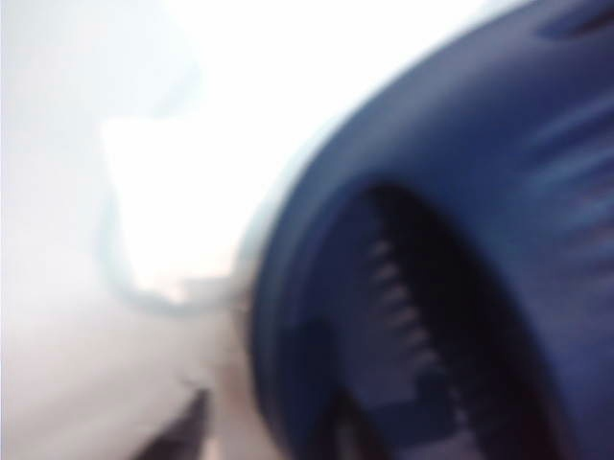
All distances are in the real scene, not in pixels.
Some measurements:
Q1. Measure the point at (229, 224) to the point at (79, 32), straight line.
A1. 5.5 cm.

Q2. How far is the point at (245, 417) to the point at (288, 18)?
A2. 11.2 cm.

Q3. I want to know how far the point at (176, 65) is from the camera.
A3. 10.2 cm.

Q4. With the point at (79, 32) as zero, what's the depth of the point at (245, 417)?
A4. 3.5 cm.

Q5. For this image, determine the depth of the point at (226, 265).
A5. 11.8 cm.

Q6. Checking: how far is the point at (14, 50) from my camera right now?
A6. 9.8 cm.

